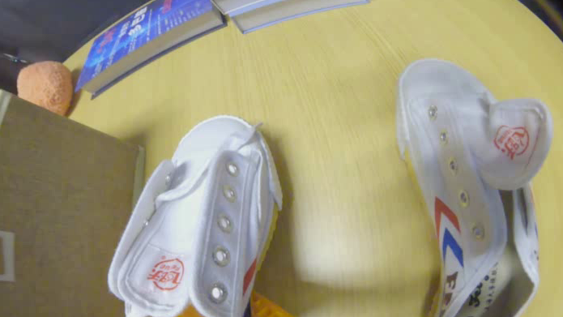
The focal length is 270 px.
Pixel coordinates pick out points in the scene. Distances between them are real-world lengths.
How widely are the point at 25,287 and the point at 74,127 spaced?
161mm

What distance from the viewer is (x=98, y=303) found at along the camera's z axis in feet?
0.528

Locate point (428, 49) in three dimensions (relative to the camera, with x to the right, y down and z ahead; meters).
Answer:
(0.154, -0.131, 0.219)

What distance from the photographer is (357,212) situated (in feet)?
0.630

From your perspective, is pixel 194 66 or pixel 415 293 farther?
pixel 194 66

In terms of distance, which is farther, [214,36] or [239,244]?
[214,36]

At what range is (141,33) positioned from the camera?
0.316m

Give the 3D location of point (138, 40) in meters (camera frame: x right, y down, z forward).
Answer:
(-0.194, -0.207, 0.310)

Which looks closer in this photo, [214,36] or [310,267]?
[310,267]

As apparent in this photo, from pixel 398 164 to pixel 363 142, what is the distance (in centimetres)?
3.5

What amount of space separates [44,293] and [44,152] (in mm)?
130

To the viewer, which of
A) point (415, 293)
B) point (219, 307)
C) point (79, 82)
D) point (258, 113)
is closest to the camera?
point (219, 307)

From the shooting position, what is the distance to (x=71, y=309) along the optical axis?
13.1cm

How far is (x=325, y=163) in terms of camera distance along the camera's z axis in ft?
0.697

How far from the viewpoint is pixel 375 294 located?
0.167 metres

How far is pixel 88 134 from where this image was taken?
0.198 metres

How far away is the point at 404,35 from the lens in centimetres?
23.2

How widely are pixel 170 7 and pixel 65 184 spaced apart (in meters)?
0.334

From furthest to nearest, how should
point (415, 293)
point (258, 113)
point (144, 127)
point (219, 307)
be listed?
point (144, 127), point (258, 113), point (415, 293), point (219, 307)

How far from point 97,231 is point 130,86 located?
10.00 inches

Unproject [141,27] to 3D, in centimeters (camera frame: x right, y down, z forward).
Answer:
(-20.2, -24.8, 32.7)

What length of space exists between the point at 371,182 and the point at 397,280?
0.088 m

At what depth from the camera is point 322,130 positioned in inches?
8.78
